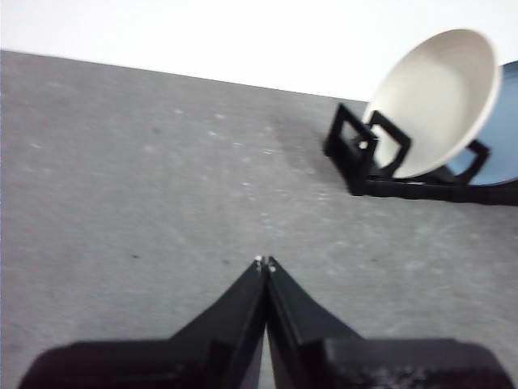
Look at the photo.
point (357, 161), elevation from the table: 0.034 metres.
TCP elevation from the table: 0.127 metres.
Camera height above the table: 0.219 metres.
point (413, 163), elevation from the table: 0.045 metres.
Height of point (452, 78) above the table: 0.141 metres.
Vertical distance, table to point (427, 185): 0.020 metres.
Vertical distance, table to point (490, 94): 0.149 metres.
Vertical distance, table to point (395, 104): 0.082 metres.
